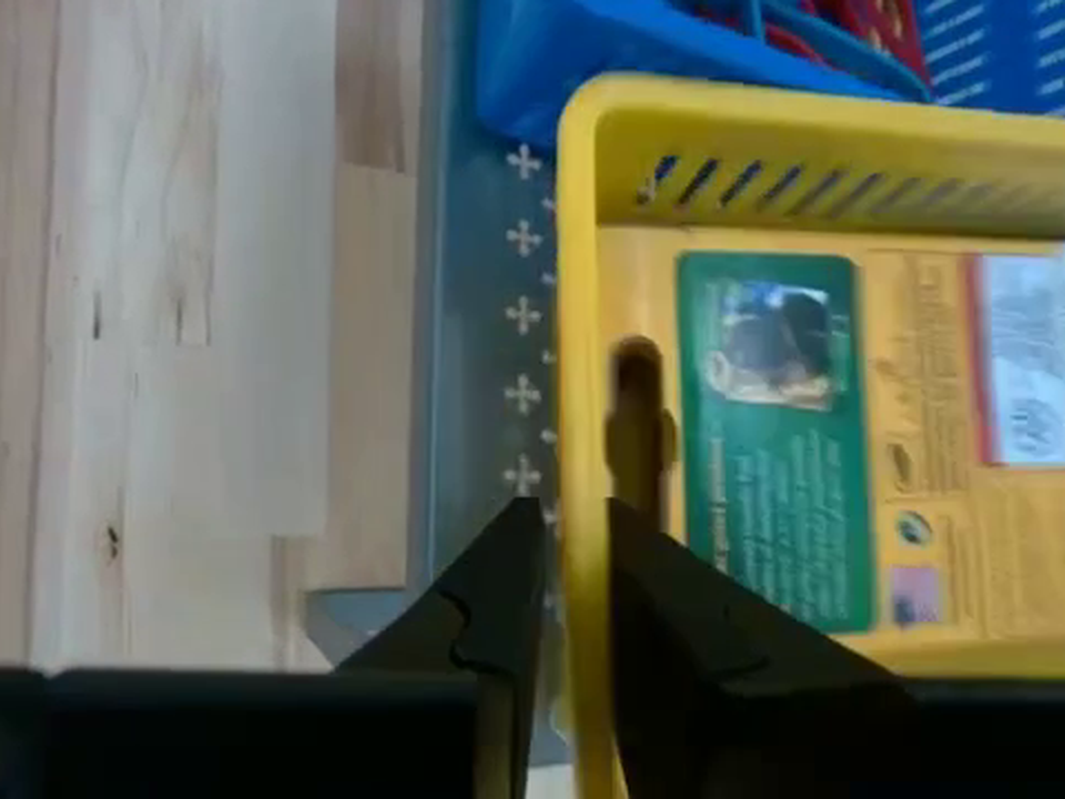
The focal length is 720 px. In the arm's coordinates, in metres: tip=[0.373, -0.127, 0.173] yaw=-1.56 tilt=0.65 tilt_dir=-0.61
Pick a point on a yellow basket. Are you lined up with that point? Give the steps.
Yellow basket: at (1010, 176)
Going straight down, the gripper lands at: (329, 517)
Error right in the picture: about 0.072 m
Error up in the picture: about 0.058 m
Picture right, in the arm's axes = (cos(yaw), sin(yaw)) = (cos(-1.56), sin(-1.56)) = (0.011, -1.000)
Picture up, in the arm's axes = (-sin(yaw), cos(yaw)) = (1.000, 0.011)
Move = error right * picture right + error up * picture up = 0.072 * (0.011, -1.000) + 0.058 * (1.000, 0.011) = (0.059, -0.071) m
Goal = tip + move = (0.373, -0.127) + (0.059, -0.071) = (0.432, -0.198) m
Distance to move = sqrt(0.059^2 + (-0.071)^2) = 0.092 m
Lined up (within 0.02 m)? 0.092 >= 0.02, so no
